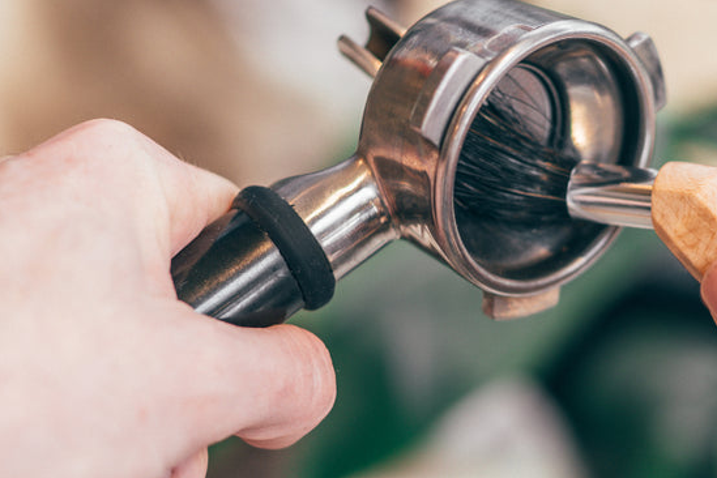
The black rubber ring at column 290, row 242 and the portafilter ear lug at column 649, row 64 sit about four inches from each other.
